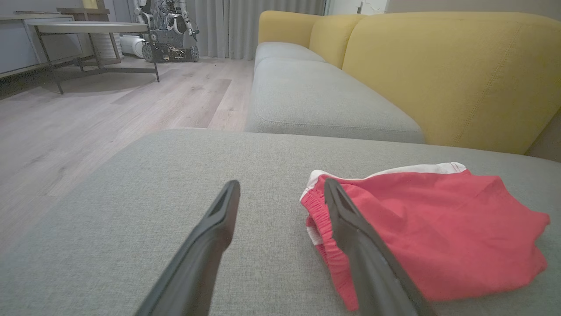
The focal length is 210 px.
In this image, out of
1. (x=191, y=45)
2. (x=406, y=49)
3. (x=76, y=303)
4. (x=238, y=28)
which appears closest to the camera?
(x=76, y=303)

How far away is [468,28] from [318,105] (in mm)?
488

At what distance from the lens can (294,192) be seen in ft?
0.936

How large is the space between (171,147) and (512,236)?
480 millimetres

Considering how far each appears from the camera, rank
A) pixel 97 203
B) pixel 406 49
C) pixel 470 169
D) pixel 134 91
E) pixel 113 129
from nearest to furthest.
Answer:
pixel 97 203, pixel 470 169, pixel 406 49, pixel 113 129, pixel 134 91

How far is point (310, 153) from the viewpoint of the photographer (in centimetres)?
37.8

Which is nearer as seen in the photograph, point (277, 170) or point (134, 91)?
point (277, 170)

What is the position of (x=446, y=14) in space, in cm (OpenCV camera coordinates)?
(57.8, -53.4, 71.1)

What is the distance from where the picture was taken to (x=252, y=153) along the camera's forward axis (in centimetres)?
36.7

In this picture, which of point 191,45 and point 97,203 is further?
point 191,45

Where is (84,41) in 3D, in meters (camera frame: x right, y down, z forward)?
(-1.939, -1.245, 2.004)

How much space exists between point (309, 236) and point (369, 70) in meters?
1.148

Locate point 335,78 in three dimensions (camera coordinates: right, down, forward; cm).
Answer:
(25.1, -40.8, 98.2)

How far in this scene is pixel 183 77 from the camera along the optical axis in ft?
7.227

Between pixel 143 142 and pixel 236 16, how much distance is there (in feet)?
11.561

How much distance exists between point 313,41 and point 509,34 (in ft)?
6.980

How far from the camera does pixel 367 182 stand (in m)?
0.231

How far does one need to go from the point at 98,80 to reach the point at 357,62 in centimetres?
218.3

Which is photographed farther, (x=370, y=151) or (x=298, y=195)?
(x=370, y=151)

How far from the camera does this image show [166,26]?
273.9cm

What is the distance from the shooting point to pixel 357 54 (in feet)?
4.179

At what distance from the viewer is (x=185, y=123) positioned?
129.4 centimetres

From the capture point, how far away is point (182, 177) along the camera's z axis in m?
0.302
